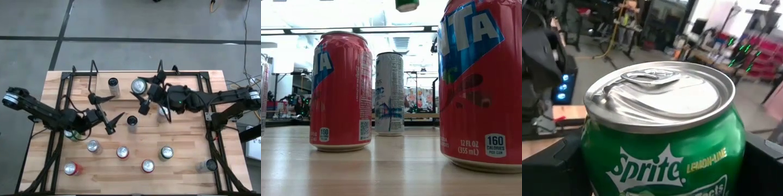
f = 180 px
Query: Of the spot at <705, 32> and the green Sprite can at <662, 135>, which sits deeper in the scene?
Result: My answer is the spot at <705, 32>.
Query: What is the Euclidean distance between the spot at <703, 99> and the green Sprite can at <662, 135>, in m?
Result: Around 0.02 metres, point to point.
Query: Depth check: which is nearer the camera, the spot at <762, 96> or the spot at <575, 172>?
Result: The spot at <575, 172> sits closer.
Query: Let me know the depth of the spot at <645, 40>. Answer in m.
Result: 4.40 metres.
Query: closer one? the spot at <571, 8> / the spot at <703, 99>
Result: The spot at <703, 99> sits closer.
